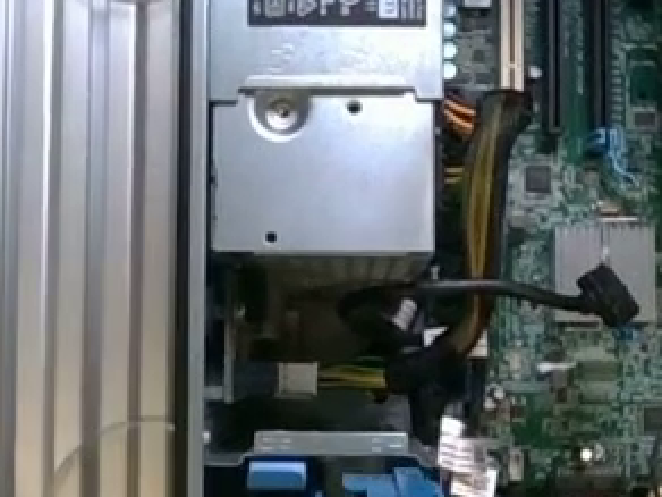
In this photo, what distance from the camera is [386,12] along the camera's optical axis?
260 millimetres

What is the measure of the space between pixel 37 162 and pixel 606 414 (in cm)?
29.0

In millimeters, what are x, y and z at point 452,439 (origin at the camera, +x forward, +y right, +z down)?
(331, 46, 72)

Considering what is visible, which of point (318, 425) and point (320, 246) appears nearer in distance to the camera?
point (320, 246)

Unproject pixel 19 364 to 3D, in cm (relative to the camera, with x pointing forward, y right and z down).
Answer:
(42.3, -14.9, 5.5)

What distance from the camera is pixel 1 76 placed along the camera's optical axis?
441mm

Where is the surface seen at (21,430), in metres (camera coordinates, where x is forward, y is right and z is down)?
(0.419, -0.147, 0.086)

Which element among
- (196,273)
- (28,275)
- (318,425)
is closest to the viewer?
(196,273)

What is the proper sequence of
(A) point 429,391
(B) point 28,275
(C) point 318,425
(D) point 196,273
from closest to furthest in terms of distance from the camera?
(D) point 196,273
(C) point 318,425
(A) point 429,391
(B) point 28,275

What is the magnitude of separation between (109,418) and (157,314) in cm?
5.4

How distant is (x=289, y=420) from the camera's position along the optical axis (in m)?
0.309

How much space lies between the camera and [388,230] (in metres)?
0.253

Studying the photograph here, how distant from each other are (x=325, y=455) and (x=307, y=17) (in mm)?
124

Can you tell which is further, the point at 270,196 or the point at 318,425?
the point at 318,425

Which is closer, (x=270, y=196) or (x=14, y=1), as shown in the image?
(x=270, y=196)

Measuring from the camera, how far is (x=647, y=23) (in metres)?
0.411

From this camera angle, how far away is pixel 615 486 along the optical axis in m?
0.383

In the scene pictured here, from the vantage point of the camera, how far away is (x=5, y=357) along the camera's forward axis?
424 mm

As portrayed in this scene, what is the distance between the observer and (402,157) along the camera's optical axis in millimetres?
255

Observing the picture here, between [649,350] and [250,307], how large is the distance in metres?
0.200

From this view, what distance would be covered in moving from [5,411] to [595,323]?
0.277 meters

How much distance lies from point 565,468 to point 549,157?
0.139 metres

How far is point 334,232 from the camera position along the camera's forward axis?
0.830 feet
